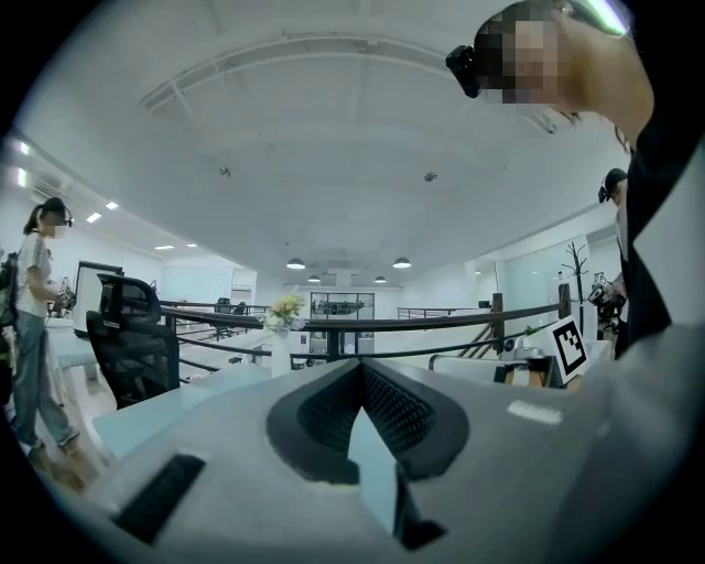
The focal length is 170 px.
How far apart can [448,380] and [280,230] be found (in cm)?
519.2

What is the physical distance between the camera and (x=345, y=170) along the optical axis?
2778 millimetres

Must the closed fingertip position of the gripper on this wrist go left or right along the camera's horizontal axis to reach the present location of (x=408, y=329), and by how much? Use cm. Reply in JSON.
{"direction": "right", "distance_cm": 34.6}

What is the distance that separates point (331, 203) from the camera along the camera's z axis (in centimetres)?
366.2

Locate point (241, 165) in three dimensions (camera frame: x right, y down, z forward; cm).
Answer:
(-211.9, -207.9, 234.4)

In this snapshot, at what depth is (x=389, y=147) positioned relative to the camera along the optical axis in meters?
2.254

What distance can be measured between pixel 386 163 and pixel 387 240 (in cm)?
269.6

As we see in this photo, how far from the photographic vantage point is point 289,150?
2.261 metres

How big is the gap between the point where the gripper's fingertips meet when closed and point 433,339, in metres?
2.774

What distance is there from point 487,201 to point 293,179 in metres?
3.918

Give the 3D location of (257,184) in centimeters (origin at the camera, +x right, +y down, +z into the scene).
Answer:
(-205.5, -194.1, 285.5)

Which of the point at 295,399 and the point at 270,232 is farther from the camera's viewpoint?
the point at 270,232

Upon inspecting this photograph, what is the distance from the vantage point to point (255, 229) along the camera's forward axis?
3896mm

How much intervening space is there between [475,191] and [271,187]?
4.335m

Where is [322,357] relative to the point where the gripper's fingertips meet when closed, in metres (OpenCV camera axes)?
(-0.231, 0.458, 0.887)

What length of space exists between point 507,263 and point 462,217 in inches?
84.46

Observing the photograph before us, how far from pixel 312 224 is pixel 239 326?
390.9 centimetres

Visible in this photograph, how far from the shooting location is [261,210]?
142.81 inches

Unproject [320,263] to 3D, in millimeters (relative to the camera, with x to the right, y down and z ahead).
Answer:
(-1428, -566, 6323)

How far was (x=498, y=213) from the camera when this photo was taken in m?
2.480

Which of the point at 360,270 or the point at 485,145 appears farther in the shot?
the point at 360,270

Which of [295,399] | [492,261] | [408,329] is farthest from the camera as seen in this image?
[492,261]

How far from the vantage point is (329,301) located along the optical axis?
6.627 metres

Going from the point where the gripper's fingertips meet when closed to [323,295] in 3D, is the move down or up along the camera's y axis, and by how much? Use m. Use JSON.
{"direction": "down", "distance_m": 0.664}

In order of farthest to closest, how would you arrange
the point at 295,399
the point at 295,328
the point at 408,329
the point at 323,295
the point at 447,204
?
the point at 323,295 > the point at 447,204 > the point at 408,329 > the point at 295,328 > the point at 295,399

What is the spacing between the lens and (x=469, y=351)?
94.02 inches

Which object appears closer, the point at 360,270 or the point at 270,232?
the point at 270,232
